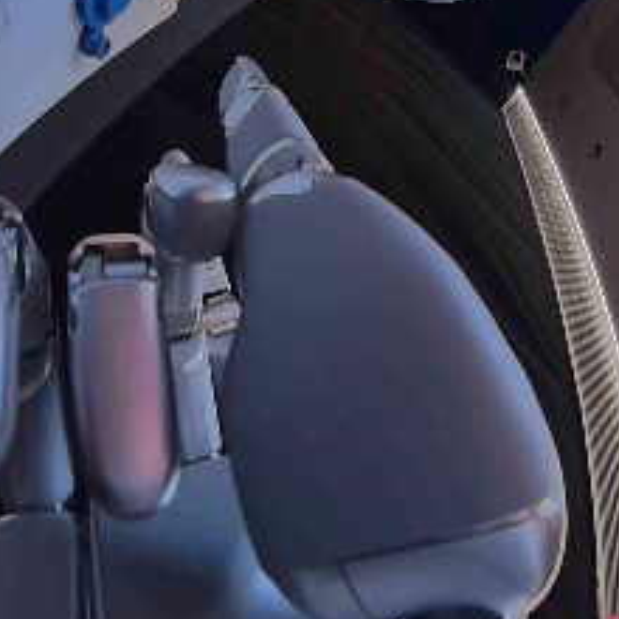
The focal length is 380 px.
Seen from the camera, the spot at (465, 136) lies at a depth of 2.10 metres.
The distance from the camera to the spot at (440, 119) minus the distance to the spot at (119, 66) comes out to 1.63 metres.
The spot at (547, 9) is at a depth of 2.47 metres.
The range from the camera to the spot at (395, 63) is 1.91 metres.
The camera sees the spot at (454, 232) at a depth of 1.48 metres.
